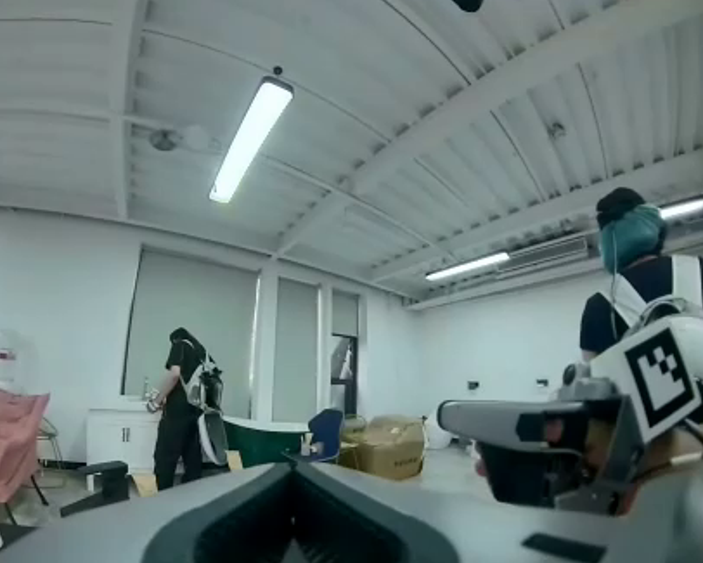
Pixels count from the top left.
Query: Please verify whether the lens is less than 2m from the spot at (348,276).
Result: No.
Query: If I'm looking through this camera, how far away is the spot at (54,407)?
Result: 1.28m.
Query: Does the spot at (163,452) lie beyond 0.88m of the camera?
Result: Yes.
Query: how far away is the spot at (404,106) from the camera in this shot
Result: 1.80m.
Query: Find the distance between the spot at (270,288) and the camera.
Result: 3.42m.
Query: How far away does the spot at (78,452) sit from the point where this was shot?
Result: 1.29m.
